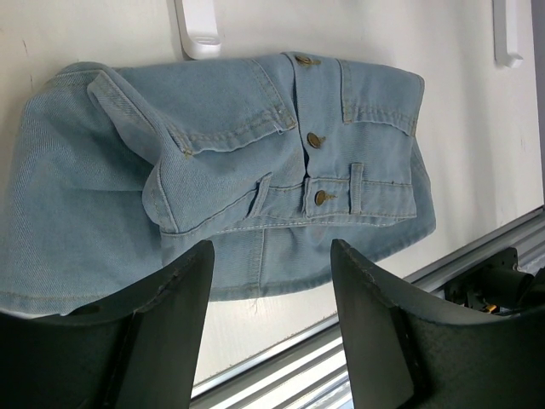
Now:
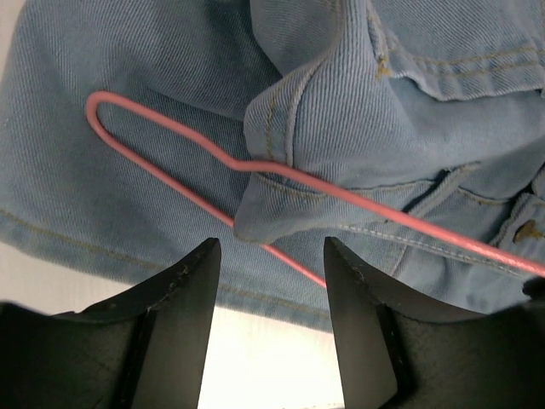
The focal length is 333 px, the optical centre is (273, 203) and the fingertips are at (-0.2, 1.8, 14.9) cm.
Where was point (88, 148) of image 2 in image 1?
[52, 239]
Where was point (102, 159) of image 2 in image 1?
[62, 242]
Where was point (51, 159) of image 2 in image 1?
[30, 256]
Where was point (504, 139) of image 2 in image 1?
[270, 158]
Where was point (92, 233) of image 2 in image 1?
[67, 290]
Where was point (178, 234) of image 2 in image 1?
[119, 270]
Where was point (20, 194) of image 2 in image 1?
[19, 281]
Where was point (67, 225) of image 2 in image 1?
[51, 291]
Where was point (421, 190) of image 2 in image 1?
[252, 196]
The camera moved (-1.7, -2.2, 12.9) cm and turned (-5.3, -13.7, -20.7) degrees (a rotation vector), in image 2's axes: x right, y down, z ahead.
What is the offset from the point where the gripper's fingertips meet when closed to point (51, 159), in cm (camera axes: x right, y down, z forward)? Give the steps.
Same point in image 1: (30, 256)
Lens distortion: small
With the camera's turn undone = (30, 256) rotated by (5.3, 13.7, 20.7) degrees = (137, 156)
Parallax in x = 137 − 51 = 86 px
Pixels from centre = 137 − 273 = -136 px
Depth = (focal length × move right − pixels from centre × move ahead) ÷ parallax = (333 × (-1.7) − (-136) × 12.9) ÷ 86 = (-566.1 − (-1754.4)) ÷ 86 = 1188.3 ÷ 86 = 13.8 cm
Right of the camera = (x − centre x) × depth ÷ focal length = (51 − 273) × 13.8 ÷ 333 = -9.2 cm
Down from the camera = (y − centre y) × depth ÷ focal length = (159 − 203) × 13.8 ÷ 333 = -1.8 cm
Offset = (right, down, depth) − fingertips = (-9.2, -1.8, 13.8) − (-0.2, 1.8, 14.9) = (-9.0, -3.6, -1.1) cm
Would the fingertips close on that exact spot? no
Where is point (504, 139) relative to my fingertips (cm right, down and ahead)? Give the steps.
Same point in image 1: (270, 158)
Lens distortion: small
With the camera's turn undone = (270, 158) rotated by (5.3, 13.7, 20.7) degrees = (373, 141)
Parallax in x = 373 − 504 = -131 px
Pixels from centre = 373 − 273 = 100 px
Depth = (focal length × move right − pixels from centre × move ahead) ÷ parallax = (333 × (-1.7) − 100 × 12.9) ÷ (-131) = (-566.1 − 1290) ÷ (-131) = -1856.1 ÷ (-131) = 14.2 cm
Right of the camera ≈ 10.1 cm
Down from the camera ≈ -2.8 cm
Offset = (right, down, depth) − fingertips = (10.1, -2.8, 14.2) − (-0.2, 1.8, 14.9) = (10.3, -4.6, -0.7) cm
Would the fingertips close on that exact spot? no
